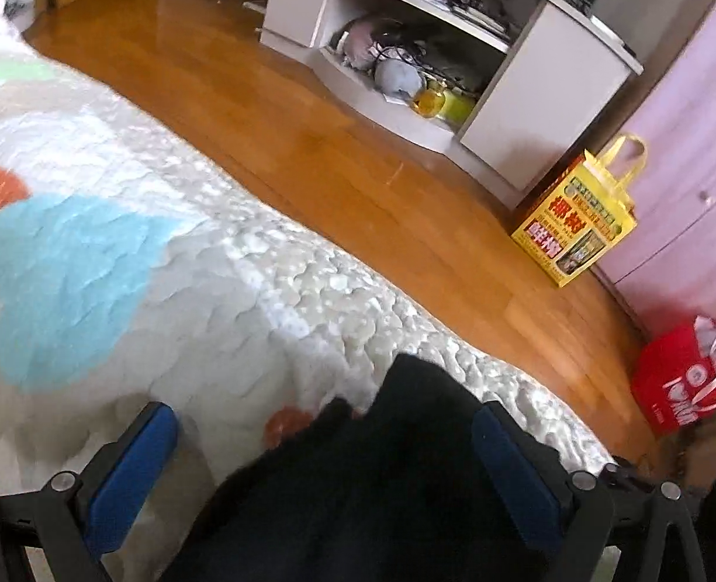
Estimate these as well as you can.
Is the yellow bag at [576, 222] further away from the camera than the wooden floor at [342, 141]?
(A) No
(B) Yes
A
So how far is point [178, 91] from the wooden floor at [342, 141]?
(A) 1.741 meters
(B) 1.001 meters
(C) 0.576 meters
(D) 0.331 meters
C
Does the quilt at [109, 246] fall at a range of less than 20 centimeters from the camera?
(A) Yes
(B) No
A
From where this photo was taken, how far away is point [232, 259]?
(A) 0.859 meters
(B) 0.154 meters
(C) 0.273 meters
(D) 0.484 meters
B
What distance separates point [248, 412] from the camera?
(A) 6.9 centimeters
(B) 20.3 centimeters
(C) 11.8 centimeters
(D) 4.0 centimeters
C
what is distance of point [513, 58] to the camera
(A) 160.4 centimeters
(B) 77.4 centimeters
B
